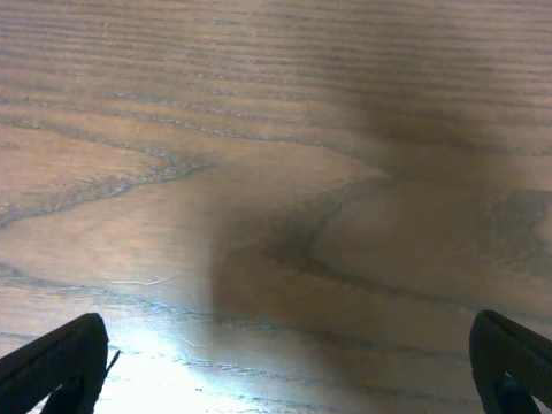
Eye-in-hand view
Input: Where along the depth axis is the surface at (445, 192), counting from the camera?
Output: 16 centimetres
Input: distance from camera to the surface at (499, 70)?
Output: 17 centimetres
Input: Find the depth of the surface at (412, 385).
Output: 15 centimetres
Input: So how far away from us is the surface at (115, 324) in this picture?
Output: 15 centimetres
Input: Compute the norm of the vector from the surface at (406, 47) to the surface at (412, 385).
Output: 15 centimetres
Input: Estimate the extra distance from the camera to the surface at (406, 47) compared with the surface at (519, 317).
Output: 2 centimetres
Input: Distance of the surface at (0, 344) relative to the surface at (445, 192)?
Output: 20 centimetres
